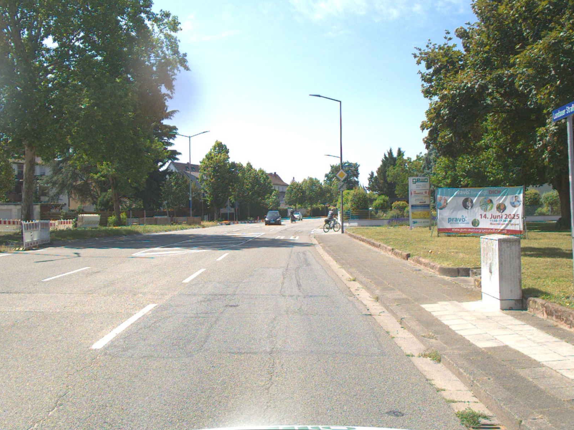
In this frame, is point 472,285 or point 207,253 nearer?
point 472,285

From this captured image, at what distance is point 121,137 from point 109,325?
923 inches

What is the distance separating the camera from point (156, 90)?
31.8 metres

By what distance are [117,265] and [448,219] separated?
1393cm

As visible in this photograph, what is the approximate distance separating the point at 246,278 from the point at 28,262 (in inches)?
296

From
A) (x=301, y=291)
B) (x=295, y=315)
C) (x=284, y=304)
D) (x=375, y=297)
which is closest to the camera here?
(x=295, y=315)

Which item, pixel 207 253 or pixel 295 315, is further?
pixel 207 253

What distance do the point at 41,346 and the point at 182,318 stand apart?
7.15ft

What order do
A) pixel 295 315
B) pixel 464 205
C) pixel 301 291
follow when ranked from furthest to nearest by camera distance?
pixel 464 205
pixel 301 291
pixel 295 315

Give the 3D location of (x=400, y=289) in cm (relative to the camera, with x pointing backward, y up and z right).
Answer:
(-1059, -130, 206)

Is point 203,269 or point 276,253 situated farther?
point 276,253

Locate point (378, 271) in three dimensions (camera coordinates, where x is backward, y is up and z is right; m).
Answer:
(-14.15, -1.30, 2.23)

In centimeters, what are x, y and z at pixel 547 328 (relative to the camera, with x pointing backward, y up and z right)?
(-693, -129, 309)

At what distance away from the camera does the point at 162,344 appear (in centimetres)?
668

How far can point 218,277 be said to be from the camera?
1350cm

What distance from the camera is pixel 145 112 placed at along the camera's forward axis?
32.0 metres

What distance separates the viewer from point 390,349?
657 centimetres

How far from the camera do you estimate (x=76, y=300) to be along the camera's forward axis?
9802 millimetres

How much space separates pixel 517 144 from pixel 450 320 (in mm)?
11944

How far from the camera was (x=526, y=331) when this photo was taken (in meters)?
6.80

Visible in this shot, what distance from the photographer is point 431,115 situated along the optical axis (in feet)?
50.0

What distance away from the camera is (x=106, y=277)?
13212 mm

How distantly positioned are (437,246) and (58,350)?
45.8 ft
